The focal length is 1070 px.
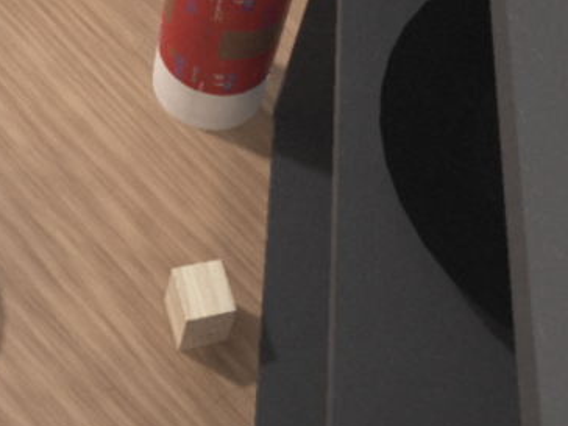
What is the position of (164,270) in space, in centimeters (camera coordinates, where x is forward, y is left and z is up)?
(67.1, 7.3, -3.5)

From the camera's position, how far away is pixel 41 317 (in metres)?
0.64

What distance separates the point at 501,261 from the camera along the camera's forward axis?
45.9 centimetres

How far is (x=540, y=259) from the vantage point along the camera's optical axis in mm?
238

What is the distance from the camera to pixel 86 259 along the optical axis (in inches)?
26.18

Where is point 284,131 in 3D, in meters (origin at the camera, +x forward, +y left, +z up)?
(0.726, -0.001, 0.055)

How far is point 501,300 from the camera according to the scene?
0.44 m

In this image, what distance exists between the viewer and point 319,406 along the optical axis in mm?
634

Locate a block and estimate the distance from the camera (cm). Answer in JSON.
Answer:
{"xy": [200, 305], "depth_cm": 61.5}

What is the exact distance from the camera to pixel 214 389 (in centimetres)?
63.9

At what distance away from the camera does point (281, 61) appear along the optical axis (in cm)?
76.8
